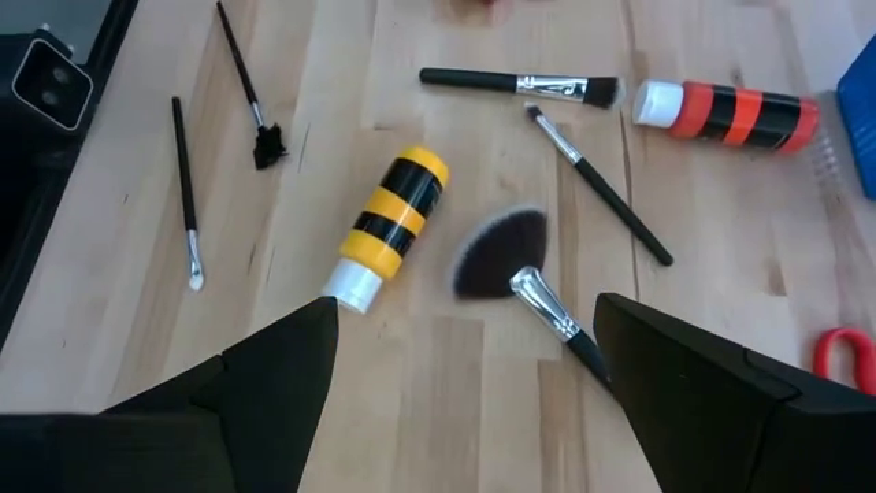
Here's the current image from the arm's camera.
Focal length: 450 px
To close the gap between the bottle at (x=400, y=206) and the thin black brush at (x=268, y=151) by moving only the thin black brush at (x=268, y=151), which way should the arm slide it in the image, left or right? Right
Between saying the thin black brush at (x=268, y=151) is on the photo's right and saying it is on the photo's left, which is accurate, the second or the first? The second
